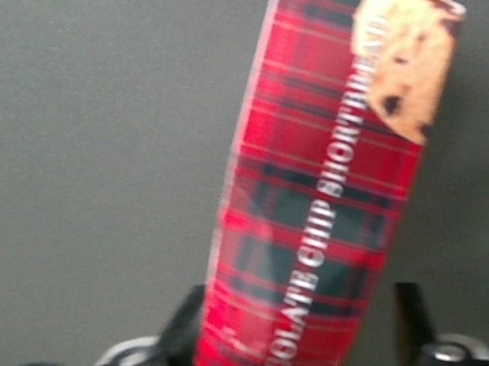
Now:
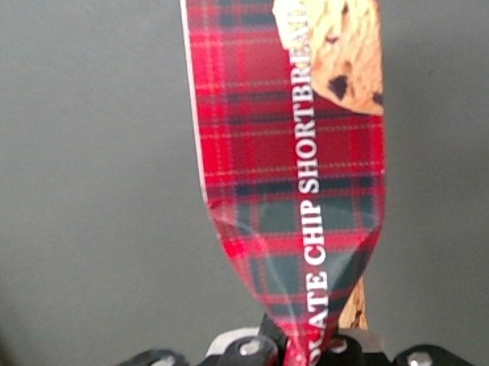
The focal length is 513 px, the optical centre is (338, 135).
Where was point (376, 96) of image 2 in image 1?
moved
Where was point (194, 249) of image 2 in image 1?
[127, 212]
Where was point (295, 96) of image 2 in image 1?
moved
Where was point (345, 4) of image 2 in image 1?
moved
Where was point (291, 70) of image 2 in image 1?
moved
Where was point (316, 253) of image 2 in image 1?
moved
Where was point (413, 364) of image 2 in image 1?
on the gripper
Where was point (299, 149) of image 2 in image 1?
moved
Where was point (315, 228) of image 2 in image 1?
moved
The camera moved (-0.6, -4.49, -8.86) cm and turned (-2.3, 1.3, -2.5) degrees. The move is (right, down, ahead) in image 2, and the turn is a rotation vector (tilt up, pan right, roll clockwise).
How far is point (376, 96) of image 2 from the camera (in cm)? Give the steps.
Match in image 1: it moved, so can't triangulate
Depth by eye: about 10.0 cm
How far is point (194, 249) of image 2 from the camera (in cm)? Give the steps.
Match in image 1: (127, 212)
Lens distortion: small
With the camera's turn undone = (127, 212) rotated by (2.3, -1.3, 2.5) degrees = (112, 182)
Disparity in x = 112 - 194 = -82 px
Pixels from centre = 112 - 338 = -226 px
Depth = (focal length * move right - pixels from centre * move ahead) / disparity = (513 * (-0.6) - (-226) * (-8.86)) / (-82) = (-307.8 - 2002.36) / (-82) = -2310.16 / (-82) = 28.2 cm
